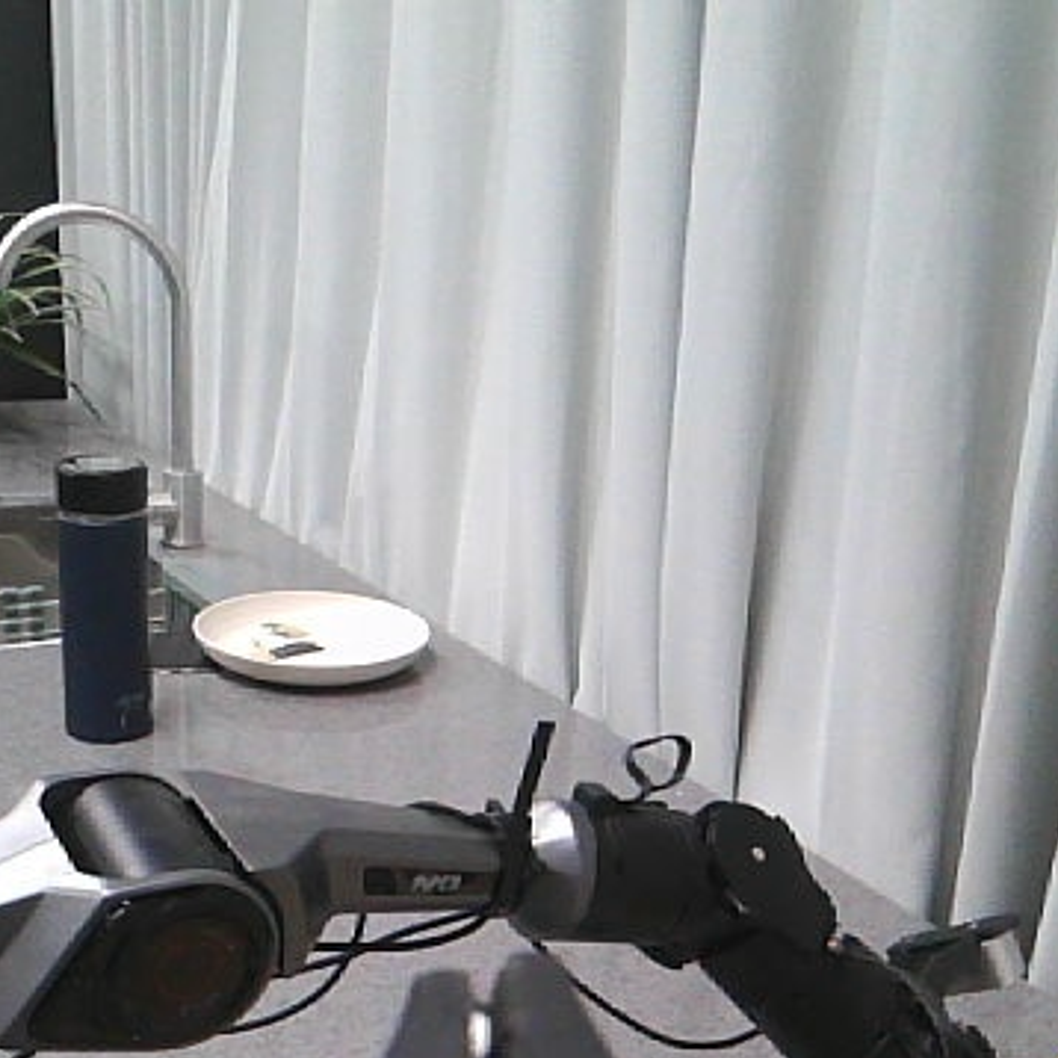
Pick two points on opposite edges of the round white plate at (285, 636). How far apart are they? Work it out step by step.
Physical size ≈ 21.2 cm
Opposite edges: (199, 638), (427, 638)
Size in the image = 427 - 199 = 228 px
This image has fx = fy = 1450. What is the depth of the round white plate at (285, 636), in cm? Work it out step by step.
Depth = focal length × physical size / size in the image = 1450 × 21.2 / 228 = 134.8 cm
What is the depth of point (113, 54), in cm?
211.4
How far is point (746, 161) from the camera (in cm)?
100.5
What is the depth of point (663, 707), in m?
1.185
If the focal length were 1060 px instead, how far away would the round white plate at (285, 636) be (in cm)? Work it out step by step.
Depth = focal length × physical size / size in the image = 1060 × 21.2 / 228 = 98.6 cm
